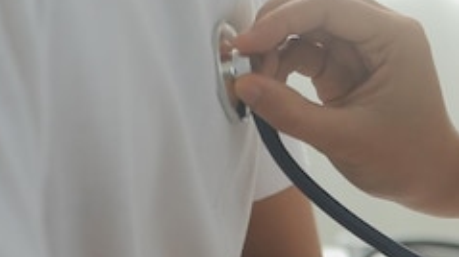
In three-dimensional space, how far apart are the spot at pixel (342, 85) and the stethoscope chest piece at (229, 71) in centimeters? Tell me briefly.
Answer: It comes to 8.6 cm.
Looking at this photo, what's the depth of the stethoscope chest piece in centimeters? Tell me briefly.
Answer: The stethoscope chest piece sits about 84.1 cm away.
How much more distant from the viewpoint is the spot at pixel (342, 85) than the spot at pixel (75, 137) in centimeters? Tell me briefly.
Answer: By about 15.0 cm.
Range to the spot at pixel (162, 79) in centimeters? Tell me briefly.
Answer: About 79.4 cm.
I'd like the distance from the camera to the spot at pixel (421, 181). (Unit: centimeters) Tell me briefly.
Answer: 93.5 cm or so.
